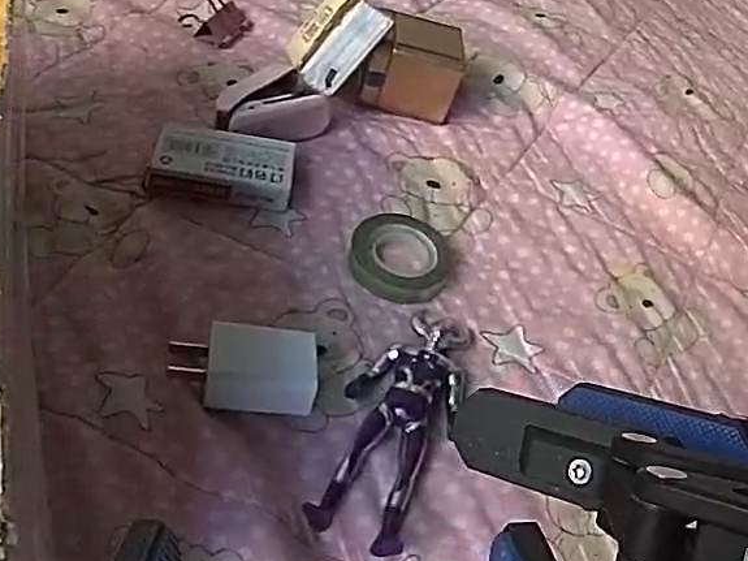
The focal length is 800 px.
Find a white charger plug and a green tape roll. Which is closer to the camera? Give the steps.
White charger plug: at (255, 365), depth: about 30.2 cm
Green tape roll: at (400, 259), depth: about 37.9 cm
Comparison: 30.2 < 37.9
Closer to the camera: white charger plug
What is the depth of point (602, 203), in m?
0.438
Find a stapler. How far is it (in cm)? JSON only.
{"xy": [286, 100], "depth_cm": 40.8}
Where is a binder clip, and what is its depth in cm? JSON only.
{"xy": [216, 20], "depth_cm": 46.3}
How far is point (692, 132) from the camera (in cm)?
50.9
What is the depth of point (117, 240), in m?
0.353
